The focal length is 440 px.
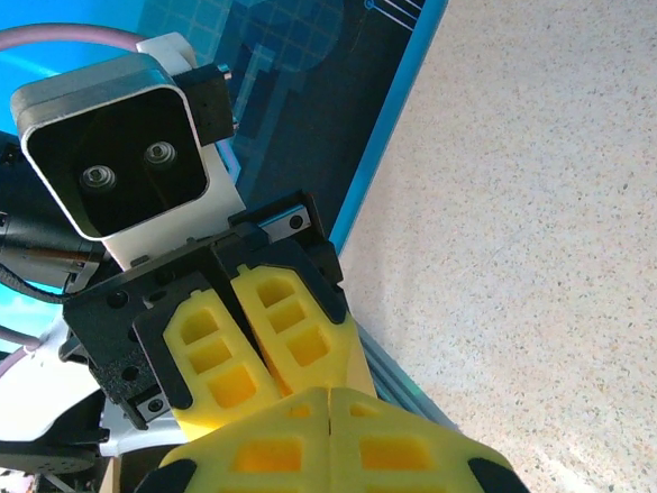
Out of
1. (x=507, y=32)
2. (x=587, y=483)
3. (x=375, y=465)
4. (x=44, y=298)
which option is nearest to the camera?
(x=375, y=465)

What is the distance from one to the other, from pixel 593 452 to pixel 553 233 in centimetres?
20.3

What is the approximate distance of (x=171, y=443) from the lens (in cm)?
45.5

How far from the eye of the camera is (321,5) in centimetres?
69.7

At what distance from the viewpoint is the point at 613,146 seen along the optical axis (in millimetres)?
417

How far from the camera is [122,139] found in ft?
0.384

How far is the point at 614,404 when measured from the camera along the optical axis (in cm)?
36.4

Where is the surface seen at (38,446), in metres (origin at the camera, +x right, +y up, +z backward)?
(-0.258, -0.178, -0.385)

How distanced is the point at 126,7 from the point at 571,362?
27.18 inches

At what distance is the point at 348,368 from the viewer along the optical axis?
11.6cm

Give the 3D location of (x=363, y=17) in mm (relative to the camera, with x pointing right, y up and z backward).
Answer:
(58, 383, -731)

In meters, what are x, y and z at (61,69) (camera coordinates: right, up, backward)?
(-0.358, 0.237, -0.578)

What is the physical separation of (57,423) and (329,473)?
0.433 metres

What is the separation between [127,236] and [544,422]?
410 mm

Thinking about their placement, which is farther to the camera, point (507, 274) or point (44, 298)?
point (507, 274)

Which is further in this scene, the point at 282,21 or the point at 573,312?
the point at 282,21

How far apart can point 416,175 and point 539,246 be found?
24.2 cm

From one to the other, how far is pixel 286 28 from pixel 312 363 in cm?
68.6

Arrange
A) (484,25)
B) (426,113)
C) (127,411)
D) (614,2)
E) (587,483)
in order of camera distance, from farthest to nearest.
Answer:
(426,113) → (484,25) → (614,2) → (587,483) → (127,411)

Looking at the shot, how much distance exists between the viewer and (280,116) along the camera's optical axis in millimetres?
734

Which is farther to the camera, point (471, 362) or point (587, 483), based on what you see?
point (471, 362)

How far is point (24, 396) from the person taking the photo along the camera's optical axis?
335 millimetres

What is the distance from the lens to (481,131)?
0.565 metres
